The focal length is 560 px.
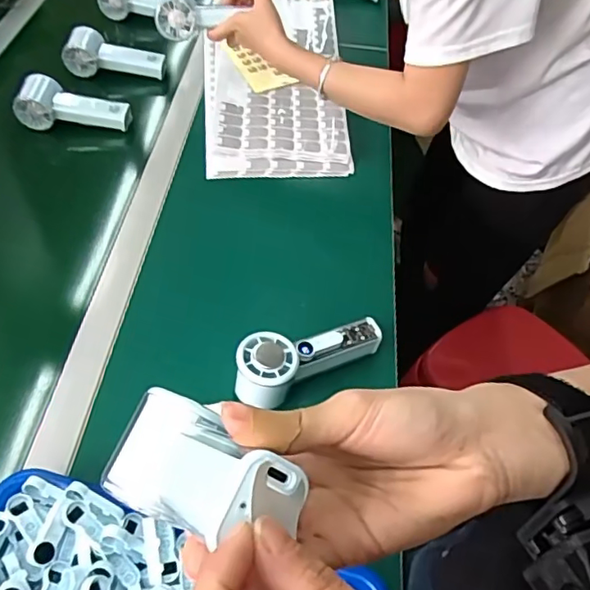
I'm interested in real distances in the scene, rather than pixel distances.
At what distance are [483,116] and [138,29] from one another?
64.9cm

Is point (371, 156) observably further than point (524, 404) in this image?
Yes

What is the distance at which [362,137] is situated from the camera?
81.1 centimetres

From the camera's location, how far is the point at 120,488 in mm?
282

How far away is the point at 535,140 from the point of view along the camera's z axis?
0.812 metres

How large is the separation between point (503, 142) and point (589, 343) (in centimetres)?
62.7

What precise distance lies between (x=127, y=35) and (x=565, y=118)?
2.562 ft

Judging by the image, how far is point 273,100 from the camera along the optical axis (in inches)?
33.65

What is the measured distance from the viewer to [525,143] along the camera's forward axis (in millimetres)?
822

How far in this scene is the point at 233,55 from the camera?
90.2cm

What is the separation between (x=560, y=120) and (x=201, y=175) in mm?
507

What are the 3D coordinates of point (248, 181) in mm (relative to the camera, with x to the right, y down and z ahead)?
(-64, -156, 774)

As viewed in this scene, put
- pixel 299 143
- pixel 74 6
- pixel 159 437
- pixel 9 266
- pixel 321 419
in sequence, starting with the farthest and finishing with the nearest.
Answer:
pixel 9 266 > pixel 74 6 > pixel 299 143 > pixel 159 437 > pixel 321 419

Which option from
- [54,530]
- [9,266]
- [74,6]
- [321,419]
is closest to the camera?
[321,419]

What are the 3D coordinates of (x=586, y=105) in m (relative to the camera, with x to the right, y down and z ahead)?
(0.399, -0.260, 0.770)

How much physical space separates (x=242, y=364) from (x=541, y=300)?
38.76 inches

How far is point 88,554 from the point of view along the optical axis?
0.433 m

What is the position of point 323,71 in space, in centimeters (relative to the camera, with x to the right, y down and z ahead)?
(3.6, -28.3, 71.3)

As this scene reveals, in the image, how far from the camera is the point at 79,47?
0.874 metres

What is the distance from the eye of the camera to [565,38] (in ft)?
2.325

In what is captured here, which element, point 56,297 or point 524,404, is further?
point 56,297

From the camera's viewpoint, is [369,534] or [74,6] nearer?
[369,534]

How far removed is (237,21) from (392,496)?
704mm
